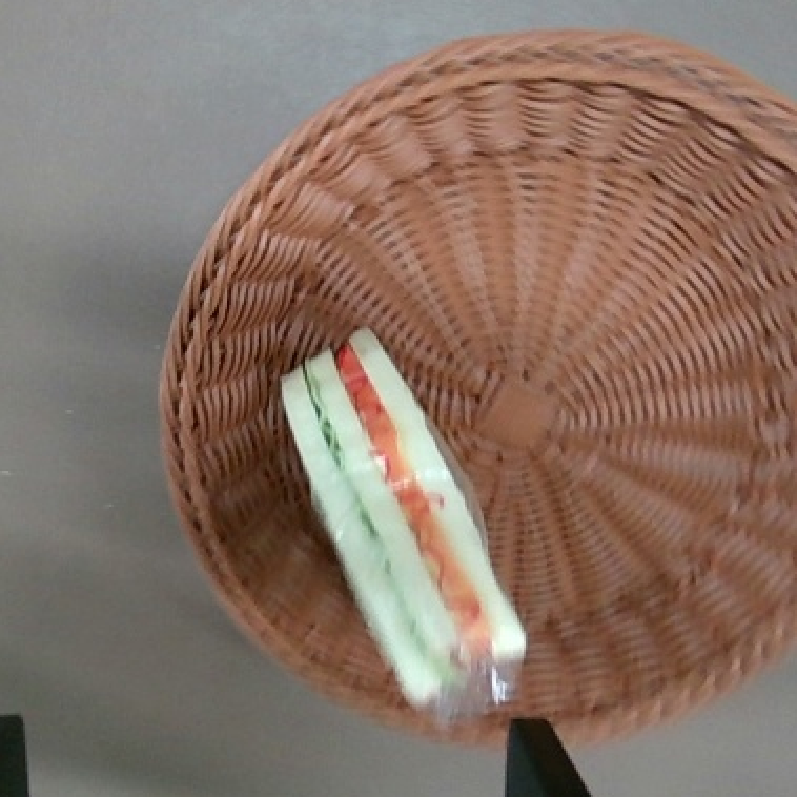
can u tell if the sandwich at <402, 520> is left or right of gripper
right
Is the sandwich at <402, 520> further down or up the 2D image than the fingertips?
up
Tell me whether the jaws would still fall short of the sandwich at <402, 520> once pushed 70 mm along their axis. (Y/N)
Y
